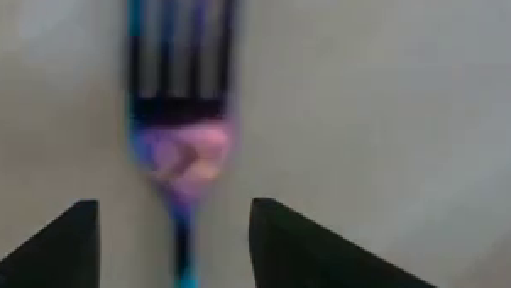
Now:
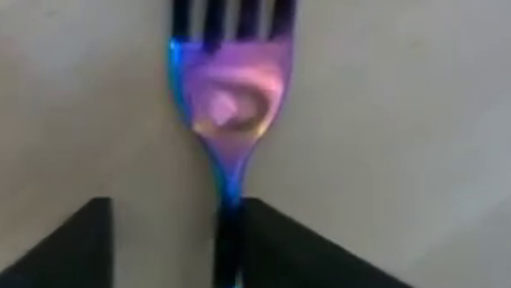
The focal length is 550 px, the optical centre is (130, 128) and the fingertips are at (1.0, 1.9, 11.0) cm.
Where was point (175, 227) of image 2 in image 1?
[141, 258]
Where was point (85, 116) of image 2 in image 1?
[59, 166]
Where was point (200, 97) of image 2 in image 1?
[157, 147]
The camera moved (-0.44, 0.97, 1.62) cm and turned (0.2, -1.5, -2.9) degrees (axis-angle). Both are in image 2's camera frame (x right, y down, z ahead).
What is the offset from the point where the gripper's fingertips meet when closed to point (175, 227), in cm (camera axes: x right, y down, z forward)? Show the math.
In image 1: (141, 258)
Lens distortion: small
With the camera's turn undone = (141, 258) rotated by (-0.2, 1.5, 2.9) degrees = (149, 261)
Disparity in y = 261 - 227 = 34 px
Pixels from centre = 261 - 128 = 133 px
Depth = (focal length · move down - pixels from centre · move ahead) / disparity = (550 · 0.97 - 133 · 1.62) / 34 = (533.5 - 215.46) / 34 = 318.04 / 34 = 9.4 cm
Right of the camera = (x - centre x) · depth / focal length = (175 - 130) · 9.4 / 550 = 0.8 cm
Down from the camera = (y - centre y) · depth / focal length = (227 - 128) · 9.4 / 550 = 1.7 cm
From the fingertips = (right, down, depth) - fingertips = (0.8, 1.7, 9.4) - (1.0, 1.9, 11.0) = (-0.2, -0.2, -1.6) cm
Between the fingers? yes
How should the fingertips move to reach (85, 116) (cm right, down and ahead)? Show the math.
In image 1: (59, 166)
Lens distortion: small
With the camera's turn undone = (59, 166) rotated by (-0.2, 1.5, 2.9) degrees = (72, 165)
Disparity in y = 165 - 116 = 49 px
Pixels from centre = 165 - 128 = 37 px
Depth = (focal length · move down - pixels from centre · move ahead) / disparity = (550 · 0.97 - 37 · 1.62) / 49 = (533.5 - 59.94) / 49 = 473.56 / 49 = 9.7 cm
Right of the camera = (x - centre x) · depth / focal length = (85 - 130) · 9.7 / 550 = -0.8 cm
Down from the camera = (y - centre y) · depth / focal length = (116 - 128) · 9.7 / 550 = -0.2 cm
From the fingertips = (right, down, depth) - fingertips = (-0.8, -0.2, 9.7) - (1.0, 1.9, 11.0) = (-1.8, -2.1, -1.3) cm
Between the fingers? no
